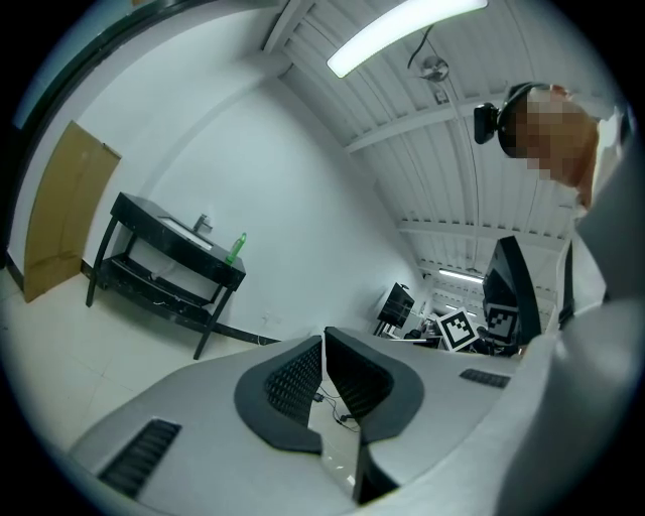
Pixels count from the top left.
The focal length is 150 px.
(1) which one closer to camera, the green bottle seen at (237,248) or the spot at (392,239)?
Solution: That's the green bottle seen at (237,248).
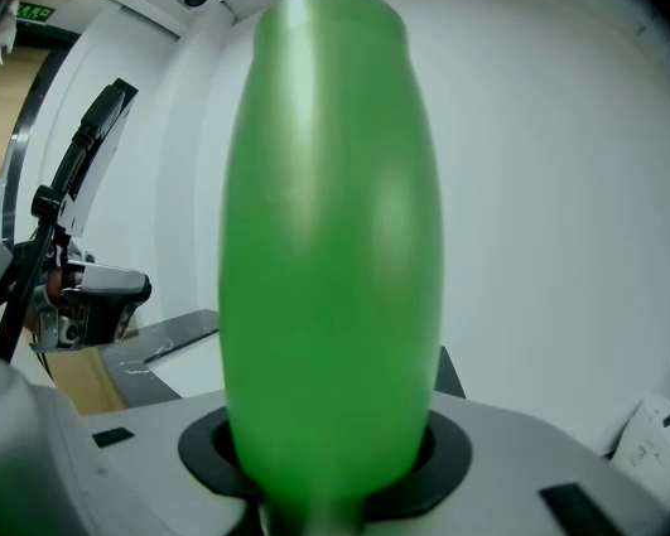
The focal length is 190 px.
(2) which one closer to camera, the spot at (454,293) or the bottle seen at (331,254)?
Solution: That's the bottle seen at (331,254).
